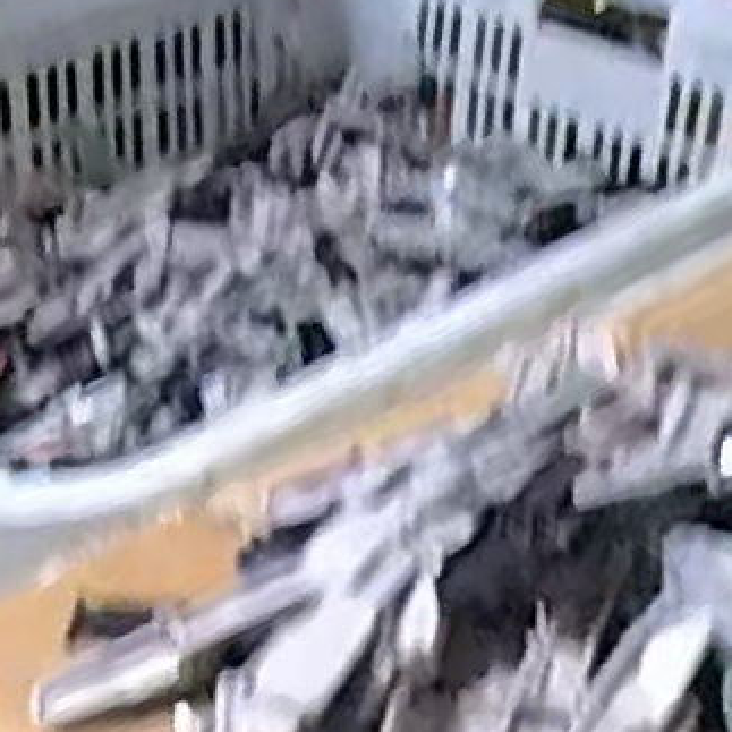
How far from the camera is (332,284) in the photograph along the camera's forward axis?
3.870ft

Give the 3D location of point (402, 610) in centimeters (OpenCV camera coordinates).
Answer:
(1.1, 7.9, 52.2)

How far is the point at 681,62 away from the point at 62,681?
0.876 m

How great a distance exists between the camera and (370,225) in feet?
4.080

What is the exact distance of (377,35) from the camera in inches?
54.93

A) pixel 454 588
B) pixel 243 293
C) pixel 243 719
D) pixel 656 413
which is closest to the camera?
pixel 243 719

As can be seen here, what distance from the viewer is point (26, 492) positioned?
646 millimetres

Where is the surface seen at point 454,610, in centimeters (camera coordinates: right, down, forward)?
(2.9, 8.0, 53.2)

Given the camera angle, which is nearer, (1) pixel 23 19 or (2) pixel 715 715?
(2) pixel 715 715

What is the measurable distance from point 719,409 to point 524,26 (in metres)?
0.738

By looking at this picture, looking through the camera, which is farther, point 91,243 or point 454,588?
point 91,243

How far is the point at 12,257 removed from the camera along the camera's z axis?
3.886 ft

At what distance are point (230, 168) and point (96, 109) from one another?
0.469 ft

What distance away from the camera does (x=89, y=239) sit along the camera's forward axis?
1221 millimetres

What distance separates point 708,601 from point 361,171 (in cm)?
90.8

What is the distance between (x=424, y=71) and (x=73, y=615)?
940mm

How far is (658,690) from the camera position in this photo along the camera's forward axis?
50.3cm

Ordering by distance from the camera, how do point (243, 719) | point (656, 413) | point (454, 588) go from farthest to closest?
point (656, 413), point (454, 588), point (243, 719)

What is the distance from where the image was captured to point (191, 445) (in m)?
0.660

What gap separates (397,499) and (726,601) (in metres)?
0.124

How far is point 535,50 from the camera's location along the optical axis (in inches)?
52.41

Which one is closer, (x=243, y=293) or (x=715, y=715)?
(x=715, y=715)

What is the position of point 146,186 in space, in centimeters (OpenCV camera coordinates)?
(-18.3, -14.9, 131.0)
